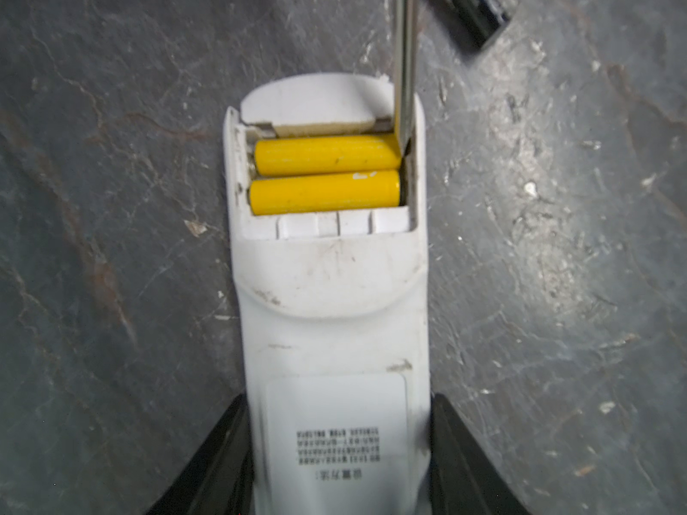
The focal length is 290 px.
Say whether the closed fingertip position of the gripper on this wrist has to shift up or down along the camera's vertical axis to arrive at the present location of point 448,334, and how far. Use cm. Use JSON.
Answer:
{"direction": "up", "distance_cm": 2.4}

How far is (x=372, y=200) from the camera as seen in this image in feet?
0.262

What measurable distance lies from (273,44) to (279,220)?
0.058 metres

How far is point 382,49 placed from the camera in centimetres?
9.1

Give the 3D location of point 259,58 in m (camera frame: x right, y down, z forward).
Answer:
(-0.028, -0.062, 0.093)

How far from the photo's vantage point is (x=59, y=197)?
10.3cm

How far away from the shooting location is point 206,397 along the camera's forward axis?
106mm

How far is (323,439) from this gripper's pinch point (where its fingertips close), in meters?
0.012

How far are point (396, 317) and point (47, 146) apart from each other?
0.133 meters

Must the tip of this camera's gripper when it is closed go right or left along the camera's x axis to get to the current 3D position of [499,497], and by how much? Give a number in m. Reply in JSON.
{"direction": "right", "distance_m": 0.033}

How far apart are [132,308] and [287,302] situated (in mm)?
67

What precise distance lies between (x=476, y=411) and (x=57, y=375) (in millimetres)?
154

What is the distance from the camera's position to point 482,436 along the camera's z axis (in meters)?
0.100

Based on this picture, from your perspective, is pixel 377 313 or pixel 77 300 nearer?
pixel 377 313

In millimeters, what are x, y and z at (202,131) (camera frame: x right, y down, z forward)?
(-48, -40, 97)

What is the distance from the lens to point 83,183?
10.2 cm

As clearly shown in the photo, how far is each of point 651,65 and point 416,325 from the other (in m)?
0.102

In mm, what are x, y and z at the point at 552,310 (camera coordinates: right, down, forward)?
(68, 16, 95)

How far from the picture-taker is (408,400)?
83mm

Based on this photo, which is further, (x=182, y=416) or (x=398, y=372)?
(x=182, y=416)

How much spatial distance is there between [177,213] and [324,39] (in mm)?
74

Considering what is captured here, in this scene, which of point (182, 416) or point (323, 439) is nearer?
point (323, 439)

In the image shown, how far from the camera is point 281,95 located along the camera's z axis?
77 mm

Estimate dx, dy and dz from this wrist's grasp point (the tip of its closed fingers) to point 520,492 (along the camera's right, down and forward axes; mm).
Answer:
(62, 27, 6)

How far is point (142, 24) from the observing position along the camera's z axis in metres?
0.095
